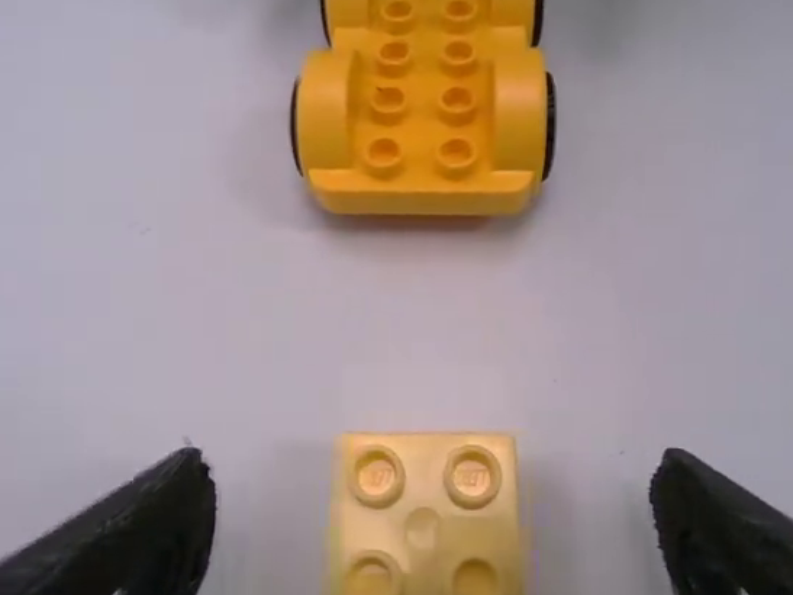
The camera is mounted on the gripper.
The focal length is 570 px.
jaw alignment to the yellow block seen at (426, 531)	Left: 0 mm, then down: 6 mm.
range to the yellow block seen at (426, 531)	93 mm.
